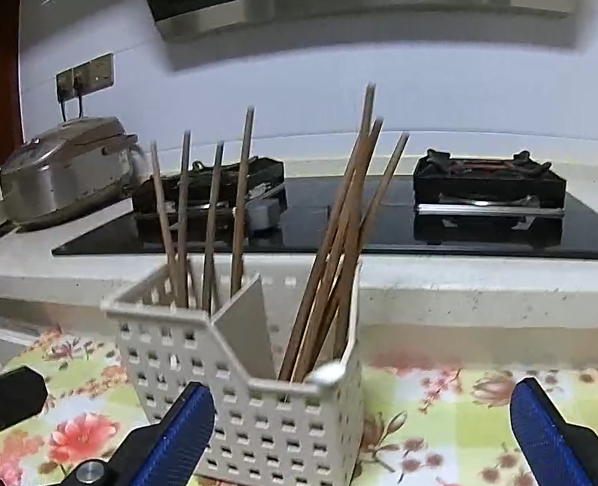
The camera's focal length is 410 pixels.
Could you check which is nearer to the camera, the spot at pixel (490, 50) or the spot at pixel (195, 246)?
spot at pixel (195, 246)

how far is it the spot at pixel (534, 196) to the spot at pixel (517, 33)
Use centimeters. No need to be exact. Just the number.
49

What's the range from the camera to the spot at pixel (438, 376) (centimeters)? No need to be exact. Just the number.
36

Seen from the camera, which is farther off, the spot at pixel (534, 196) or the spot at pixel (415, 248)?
spot at pixel (534, 196)

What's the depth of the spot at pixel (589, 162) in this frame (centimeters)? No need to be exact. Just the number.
75

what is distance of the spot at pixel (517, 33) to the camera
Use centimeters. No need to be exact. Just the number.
72

